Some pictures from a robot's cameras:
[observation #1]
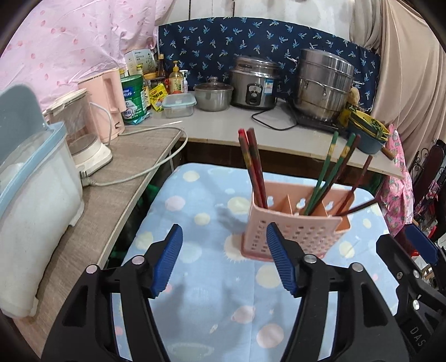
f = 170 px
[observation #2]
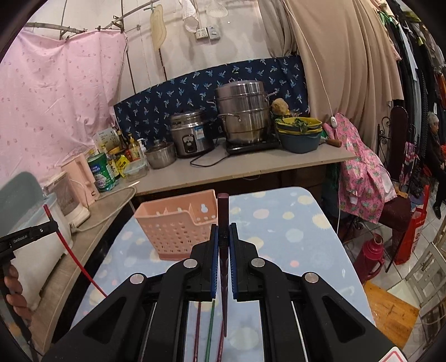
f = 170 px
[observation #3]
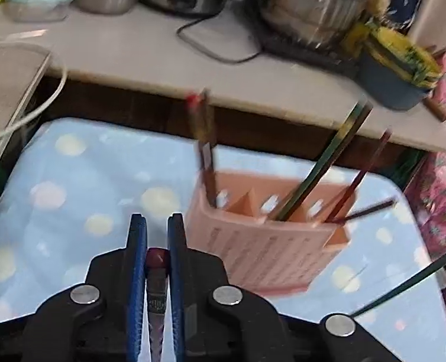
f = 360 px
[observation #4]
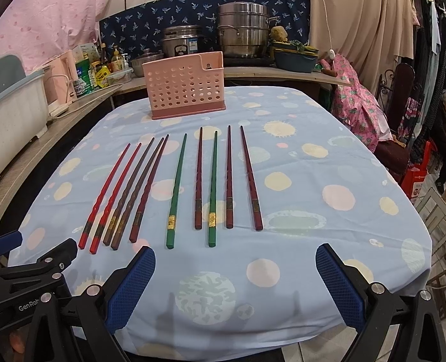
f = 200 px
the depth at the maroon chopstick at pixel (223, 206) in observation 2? 0.102 m
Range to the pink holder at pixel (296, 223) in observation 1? 0.211 m
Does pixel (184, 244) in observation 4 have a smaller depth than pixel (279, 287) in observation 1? yes
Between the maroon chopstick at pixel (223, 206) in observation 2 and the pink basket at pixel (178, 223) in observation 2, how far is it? 0.267 m
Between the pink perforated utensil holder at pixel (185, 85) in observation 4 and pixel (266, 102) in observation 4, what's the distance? 0.219 m
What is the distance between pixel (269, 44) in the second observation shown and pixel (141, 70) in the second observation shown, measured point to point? 1.005 m
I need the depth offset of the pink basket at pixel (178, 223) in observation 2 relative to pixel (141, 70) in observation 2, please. -0.674 m
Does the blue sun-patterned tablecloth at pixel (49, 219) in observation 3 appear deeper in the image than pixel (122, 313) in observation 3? yes
